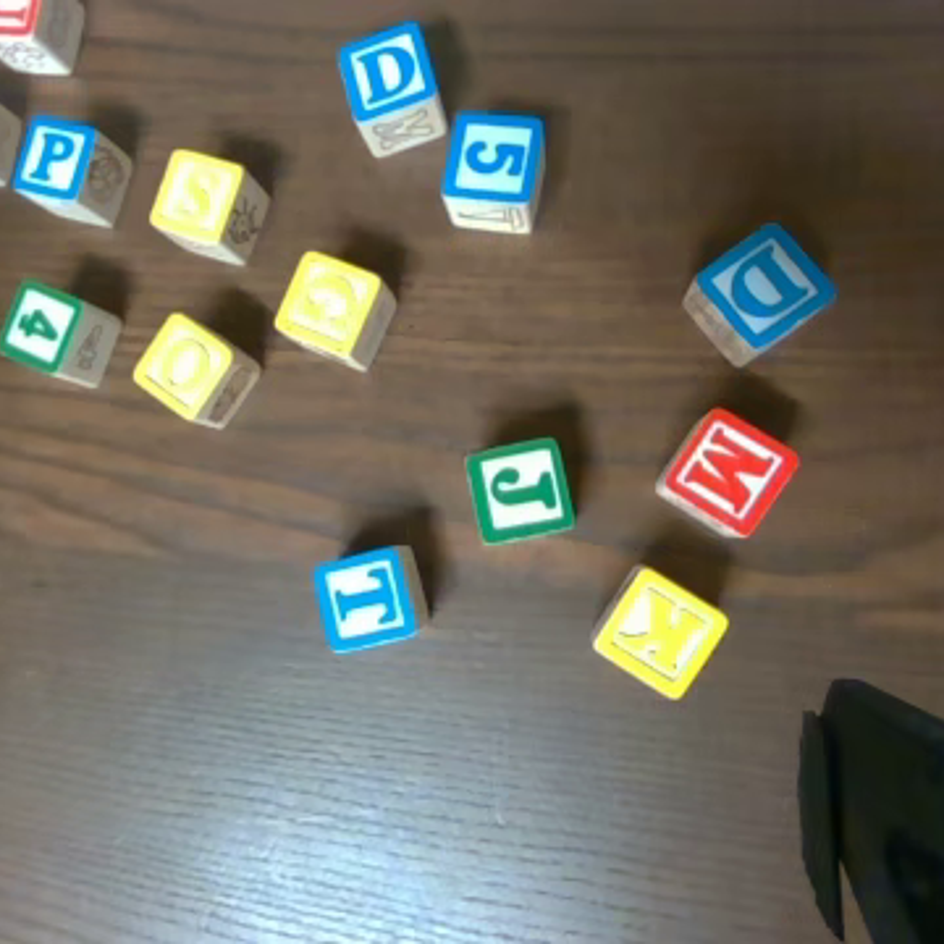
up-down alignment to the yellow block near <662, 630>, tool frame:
Down: 8.2 cm
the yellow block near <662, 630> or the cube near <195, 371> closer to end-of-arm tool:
The yellow block
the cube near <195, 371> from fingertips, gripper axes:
Left: 5.8 cm, then down: 2.4 cm, then forward: 21.9 cm
